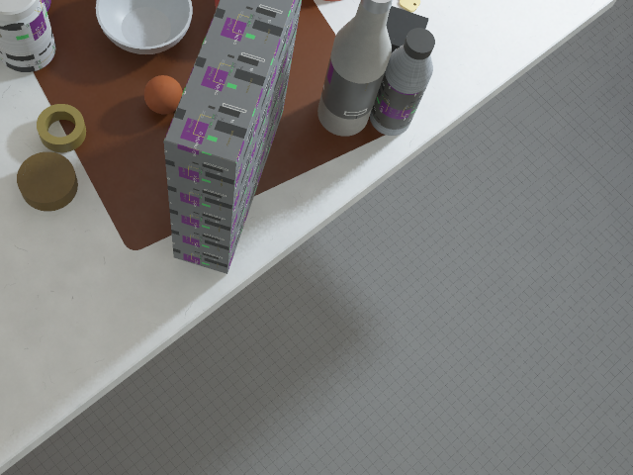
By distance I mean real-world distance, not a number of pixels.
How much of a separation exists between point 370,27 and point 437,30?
0.269m

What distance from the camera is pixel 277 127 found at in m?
1.011

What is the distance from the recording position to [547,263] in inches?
79.23

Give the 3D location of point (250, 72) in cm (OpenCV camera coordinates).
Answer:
(-5.4, -13.6, 73.0)

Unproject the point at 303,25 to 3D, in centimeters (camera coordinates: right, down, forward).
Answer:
(-1.6, -25.7, 107.2)

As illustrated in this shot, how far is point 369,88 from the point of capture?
930mm

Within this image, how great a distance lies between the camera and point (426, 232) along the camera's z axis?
2.005m

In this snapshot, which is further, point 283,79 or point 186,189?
point 283,79

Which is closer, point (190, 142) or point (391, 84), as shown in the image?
point (190, 142)

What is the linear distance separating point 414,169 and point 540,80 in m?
0.424

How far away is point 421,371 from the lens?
1.883m

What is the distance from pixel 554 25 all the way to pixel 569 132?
1.079m

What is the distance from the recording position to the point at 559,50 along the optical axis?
7.337 ft

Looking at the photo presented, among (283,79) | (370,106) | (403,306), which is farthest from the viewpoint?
(403,306)

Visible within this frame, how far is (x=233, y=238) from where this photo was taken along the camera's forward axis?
0.888m

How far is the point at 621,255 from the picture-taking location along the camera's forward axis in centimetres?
204.3

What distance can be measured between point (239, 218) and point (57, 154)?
0.221 meters
